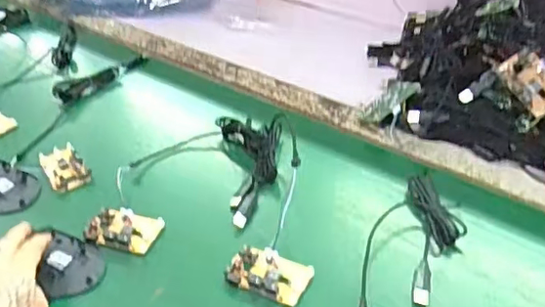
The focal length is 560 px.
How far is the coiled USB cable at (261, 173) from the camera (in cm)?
66.1
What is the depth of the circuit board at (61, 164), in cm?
69.3
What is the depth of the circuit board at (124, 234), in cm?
59.4
